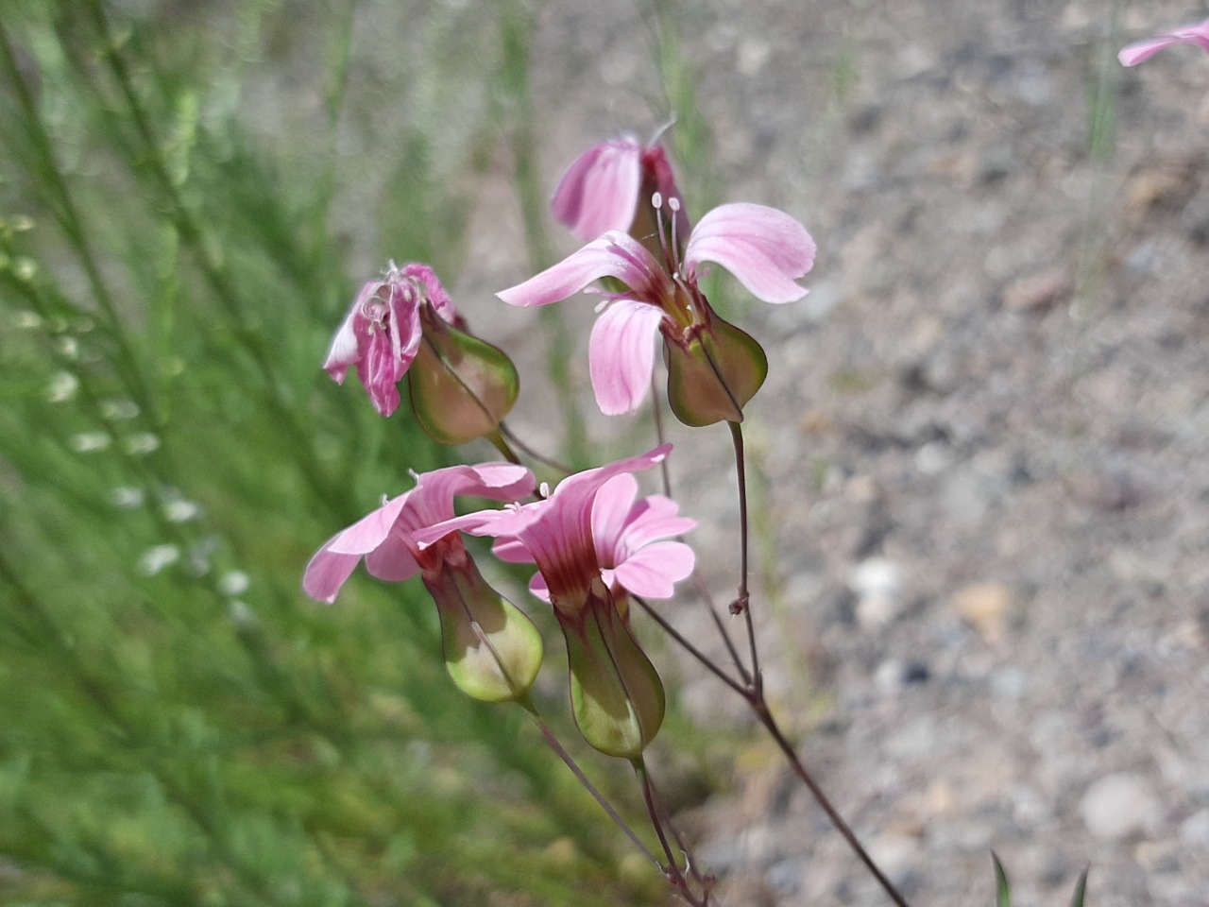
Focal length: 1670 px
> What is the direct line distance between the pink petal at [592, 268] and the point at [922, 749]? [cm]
11.7 cm.
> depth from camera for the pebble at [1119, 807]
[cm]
19.8 cm.
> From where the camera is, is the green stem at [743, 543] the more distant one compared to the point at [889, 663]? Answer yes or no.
No.
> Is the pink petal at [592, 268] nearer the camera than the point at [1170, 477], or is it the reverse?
The pink petal at [592, 268].
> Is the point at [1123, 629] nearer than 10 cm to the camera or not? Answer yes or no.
No.
